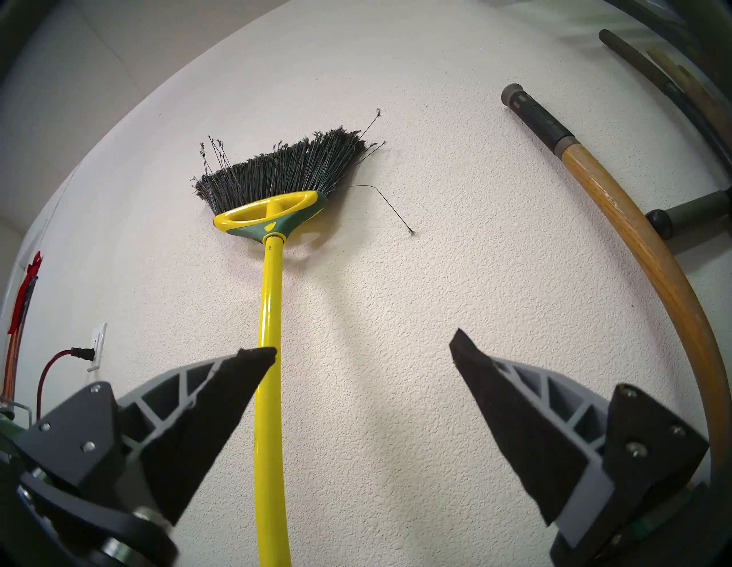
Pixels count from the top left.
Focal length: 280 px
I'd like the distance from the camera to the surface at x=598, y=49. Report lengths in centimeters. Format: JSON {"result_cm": 42.2}
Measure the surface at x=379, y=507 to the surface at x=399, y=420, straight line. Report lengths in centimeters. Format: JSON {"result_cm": 9.5}
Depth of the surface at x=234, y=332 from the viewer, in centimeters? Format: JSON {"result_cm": 43.2}
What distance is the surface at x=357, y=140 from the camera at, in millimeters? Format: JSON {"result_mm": 493}
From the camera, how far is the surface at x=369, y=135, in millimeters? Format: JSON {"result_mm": 524}
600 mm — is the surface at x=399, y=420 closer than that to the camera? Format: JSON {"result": true}
